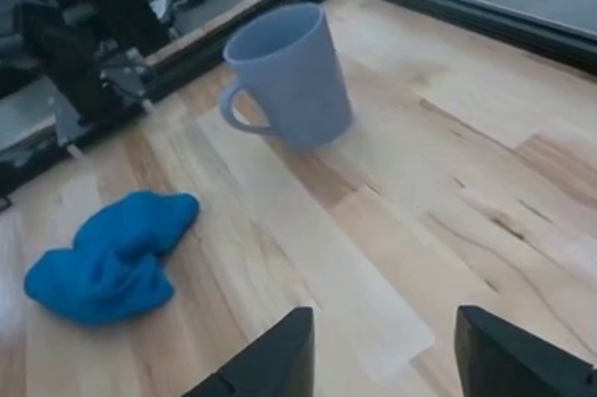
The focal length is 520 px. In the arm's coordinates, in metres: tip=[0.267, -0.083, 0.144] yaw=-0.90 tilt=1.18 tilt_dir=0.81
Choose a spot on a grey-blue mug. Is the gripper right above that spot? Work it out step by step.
Grey-blue mug: at (275, 57)
Where the gripper would land: below the picture
Error right in the picture ≈ -0.082 m
Error up in the picture ≈ 0.309 m
Picture right, in the arm's axes = (cos(yaw), sin(yaw)) = (cos(-0.90), sin(-0.90)) = (0.622, -0.783)
Picture up, in the arm's axes = (-sin(yaw), cos(yaw)) = (0.783, 0.622)
Move = error right × picture right + error up × picture up = -0.082 × (0.622, -0.783) + 0.309 × (0.783, 0.622) = (0.191, 0.256) m
New position = tip + move = (0.267, -0.083) + (0.191, 0.256) = (0.458, 0.173) m
Distance to move = √(0.191² + 0.256²) = 0.319 m
Lined up (within 0.02 m)? 0.319 ≥ 0.02, so no
